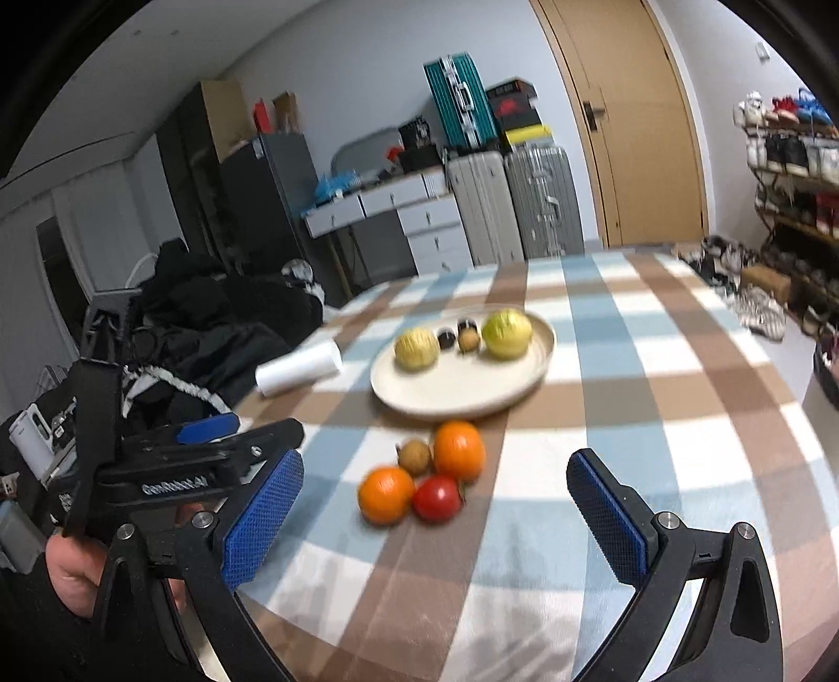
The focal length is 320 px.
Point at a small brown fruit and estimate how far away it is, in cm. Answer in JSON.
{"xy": [415, 456], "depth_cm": 23.8}
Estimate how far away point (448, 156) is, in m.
1.68
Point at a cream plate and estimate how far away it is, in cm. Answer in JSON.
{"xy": [419, 391], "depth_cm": 34.3}
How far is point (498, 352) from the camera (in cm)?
33.8
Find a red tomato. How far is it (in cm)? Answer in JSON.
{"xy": [435, 498], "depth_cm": 19.6}
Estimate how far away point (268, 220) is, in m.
1.98
